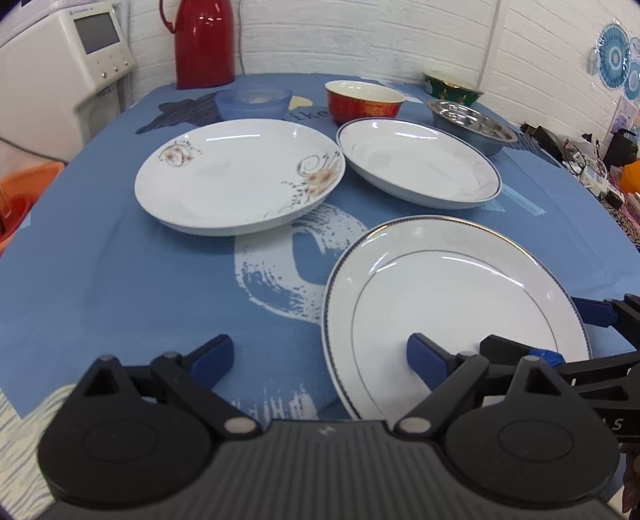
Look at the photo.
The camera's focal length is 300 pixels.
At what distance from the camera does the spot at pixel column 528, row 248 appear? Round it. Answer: About 0.25 m.
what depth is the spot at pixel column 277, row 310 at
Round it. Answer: 0.18 m.
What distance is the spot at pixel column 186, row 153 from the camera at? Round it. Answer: The camera is 0.26 m from the spot at pixel column 186, row 153.
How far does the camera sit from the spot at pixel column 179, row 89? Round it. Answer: The spot at pixel column 179, row 89 sits about 0.52 m away.
